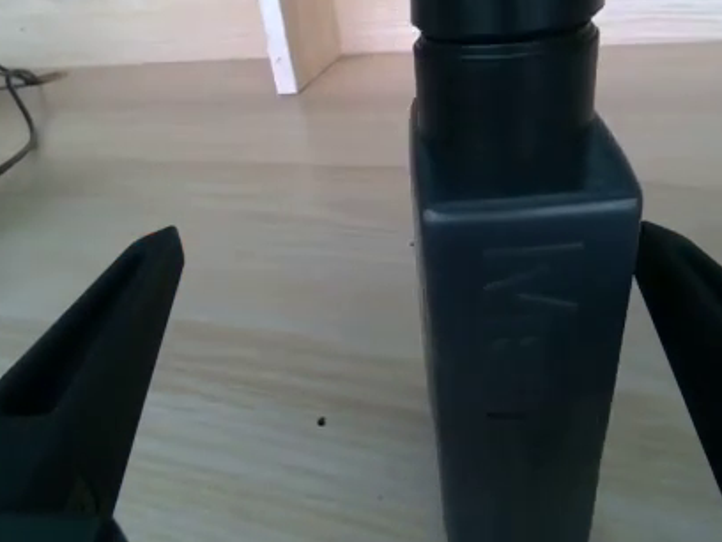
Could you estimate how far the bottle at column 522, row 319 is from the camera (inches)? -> 3.8 in.
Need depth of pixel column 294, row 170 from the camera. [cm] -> 33.7 cm.
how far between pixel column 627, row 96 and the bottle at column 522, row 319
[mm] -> 312 mm.
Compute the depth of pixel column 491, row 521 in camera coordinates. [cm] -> 12.7 cm.
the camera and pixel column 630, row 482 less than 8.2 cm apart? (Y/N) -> N.
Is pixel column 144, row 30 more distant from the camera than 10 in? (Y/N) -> Y.
